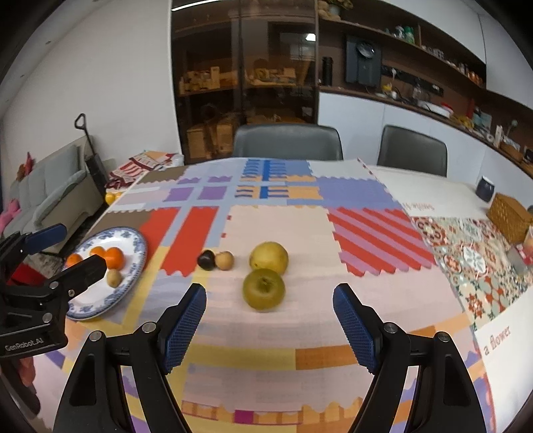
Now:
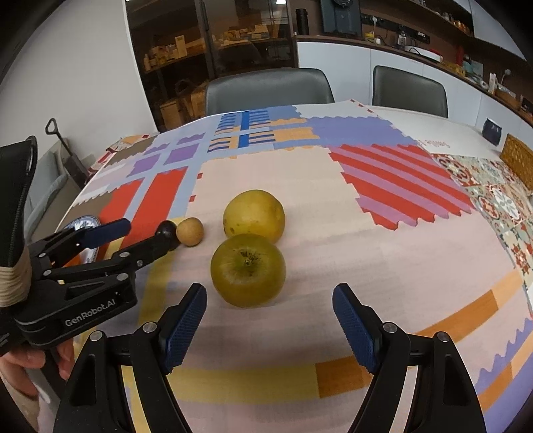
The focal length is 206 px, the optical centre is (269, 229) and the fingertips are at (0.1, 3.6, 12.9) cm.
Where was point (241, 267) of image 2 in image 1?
[261, 287]
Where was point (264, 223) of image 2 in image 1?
[276, 263]
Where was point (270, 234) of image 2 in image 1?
[279, 270]
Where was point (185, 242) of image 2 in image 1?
[220, 267]
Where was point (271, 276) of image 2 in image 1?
[277, 294]
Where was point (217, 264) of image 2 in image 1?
[247, 284]
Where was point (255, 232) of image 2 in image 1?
[270, 268]
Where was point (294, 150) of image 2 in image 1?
[302, 208]
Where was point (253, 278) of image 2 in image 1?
[267, 294]
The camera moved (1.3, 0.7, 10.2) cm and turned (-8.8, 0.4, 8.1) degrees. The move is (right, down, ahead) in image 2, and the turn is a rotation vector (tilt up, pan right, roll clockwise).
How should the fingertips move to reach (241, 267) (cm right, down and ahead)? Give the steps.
In image 1: (261, 287)
Lens distortion: small
With the camera's turn undone = (261, 287) rotated by (8.8, -0.4, -8.1) degrees = (266, 255)
Parallax in x = 266 - 241 = 25 px
Pixels from centre = 266 - 269 = -3 px
Depth = (focal length * move right - pixels from centre * move ahead) / parallax = (206 * 1.3 - (-3) * 10.2) / 25 = (267.8 - (-30.6)) / 25 = 298.4 / 25 = 11.9 cm
Right of the camera = (x - centre x) * depth / focal length = (241 - 269) * 11.9 / 206 = -1.6 cm
Down from the camera = (y - centre y) * depth / focal length = (267 - 229) * 11.9 / 206 = 2.2 cm
Offset = (right, down, depth) - fingertips = (-1.6, 2.2, 11.9) - (0.1, 3.6, 12.9) = (-1.7, -1.4, -1.0) cm
Between the fingers? maybe
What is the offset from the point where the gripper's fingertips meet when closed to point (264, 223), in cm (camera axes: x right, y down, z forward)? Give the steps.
In image 1: (276, 263)
Lens distortion: small
With the camera's turn undone = (276, 263) rotated by (8.8, -0.4, -8.1) degrees = (277, 230)
Parallax in x = 277 - 264 = 13 px
Pixels from centre = 277 - 269 = 8 px
Depth = (focal length * move right - pixels from centre * move ahead) / parallax = (206 * 1.3 - 8 * 10.2) / 13 = (267.8 - 81.6) / 13 = 186.2 / 13 = 14.3 cm
Right of the camera = (x - centre x) * depth / focal length = (264 - 269) * 14.3 / 206 = -0.3 cm
Down from the camera = (y - centre y) * depth / focal length = (223 - 229) * 14.3 / 206 = -0.4 cm
Offset = (right, down, depth) - fingertips = (-0.3, -0.4, 14.3) - (0.1, 3.6, 12.9) = (-0.4, -4.0, 1.4) cm
Between the fingers? no
